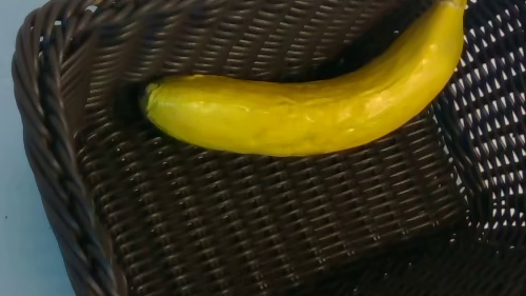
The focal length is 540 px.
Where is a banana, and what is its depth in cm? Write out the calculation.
Location: (309, 112)
Endpoints: (185, 142), (463, 34)
Size in the image = √((463 − 185)² + (142 − 34)²) = 298 px
Physical size ≈ 14.4 cm
Distance from the camera = focal length × physical size ÷ size in the image = 540 × 14.4 ÷ 298 = 26.1 cm
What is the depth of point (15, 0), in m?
0.27
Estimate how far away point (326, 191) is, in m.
0.29
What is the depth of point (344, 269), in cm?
29.3
